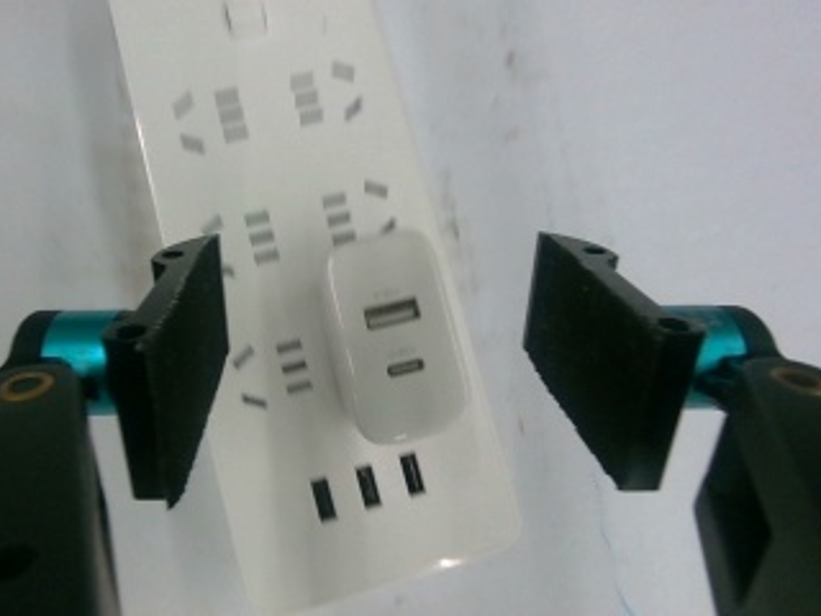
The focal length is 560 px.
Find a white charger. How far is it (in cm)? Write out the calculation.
Location: (396, 350)
Edge pixels: (370, 240), (415, 437)
Size in the image = √((415 − 370)² + (437 − 240)²) = 202 px
True size ≈ 6.3 cm
Distance from the camera = focal length × true size ÷ size in the image = 560 × 6.3 ÷ 202 = 17.5 cm
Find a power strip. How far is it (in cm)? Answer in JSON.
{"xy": [283, 165], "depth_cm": 18.0}
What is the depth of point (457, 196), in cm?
21.4
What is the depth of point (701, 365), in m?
0.083
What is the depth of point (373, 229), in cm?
17.9
